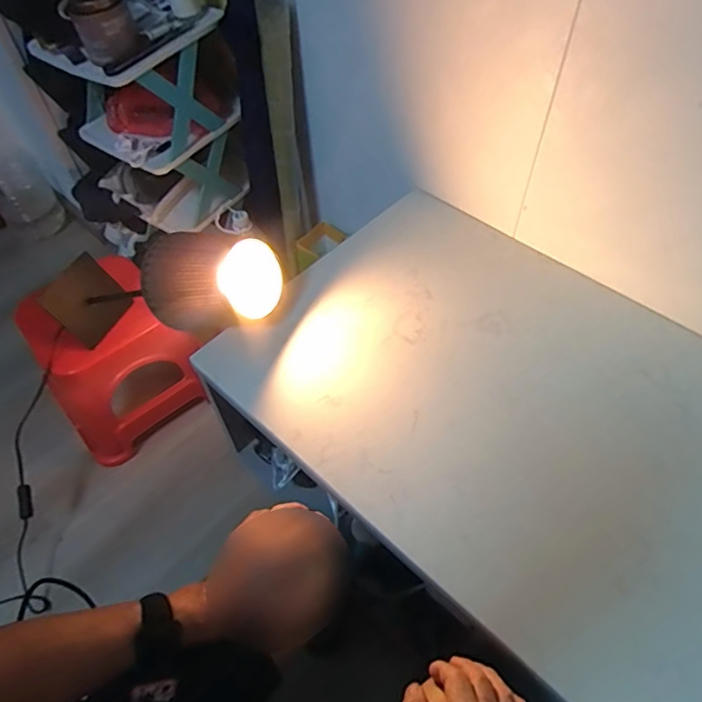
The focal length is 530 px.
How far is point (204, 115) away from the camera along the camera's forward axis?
0.933 metres

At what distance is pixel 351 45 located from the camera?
3.056ft

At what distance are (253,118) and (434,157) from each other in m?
0.359

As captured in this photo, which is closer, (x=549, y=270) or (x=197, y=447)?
(x=549, y=270)

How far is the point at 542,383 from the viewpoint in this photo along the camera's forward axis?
0.696 metres

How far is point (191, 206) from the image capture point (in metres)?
1.049

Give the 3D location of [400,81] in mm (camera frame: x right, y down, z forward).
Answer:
(92, -496, 984)

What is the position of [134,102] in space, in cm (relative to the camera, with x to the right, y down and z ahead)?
(-37.3, -42.8, 92.0)

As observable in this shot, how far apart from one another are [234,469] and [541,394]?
640 millimetres

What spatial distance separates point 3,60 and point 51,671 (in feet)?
3.942

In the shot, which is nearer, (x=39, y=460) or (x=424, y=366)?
(x=424, y=366)

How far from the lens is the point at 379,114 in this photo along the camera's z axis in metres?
1.044

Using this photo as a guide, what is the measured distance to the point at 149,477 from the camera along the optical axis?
3.503ft

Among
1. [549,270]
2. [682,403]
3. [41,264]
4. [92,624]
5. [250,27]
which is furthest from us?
[41,264]

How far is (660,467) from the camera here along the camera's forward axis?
62.2 centimetres

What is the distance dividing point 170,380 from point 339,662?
587 mm

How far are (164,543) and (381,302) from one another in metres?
0.614

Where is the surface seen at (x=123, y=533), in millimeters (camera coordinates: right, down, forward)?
(-426, 341, 1003)

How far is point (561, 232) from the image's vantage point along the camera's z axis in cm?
78.7

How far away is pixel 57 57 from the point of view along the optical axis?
826 millimetres

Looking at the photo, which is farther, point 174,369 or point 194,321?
point 174,369

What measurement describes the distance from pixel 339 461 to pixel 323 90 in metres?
0.701

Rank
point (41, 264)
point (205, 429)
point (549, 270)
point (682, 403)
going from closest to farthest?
point (682, 403) → point (549, 270) → point (205, 429) → point (41, 264)
